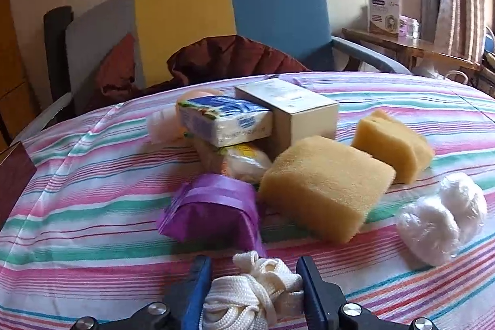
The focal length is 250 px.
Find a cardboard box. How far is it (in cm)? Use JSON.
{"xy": [384, 11], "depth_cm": 77.4}
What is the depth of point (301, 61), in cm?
84.9
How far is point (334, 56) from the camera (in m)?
0.859
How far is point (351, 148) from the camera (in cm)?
15.4
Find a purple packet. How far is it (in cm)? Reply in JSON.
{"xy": [215, 208], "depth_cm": 13.5}
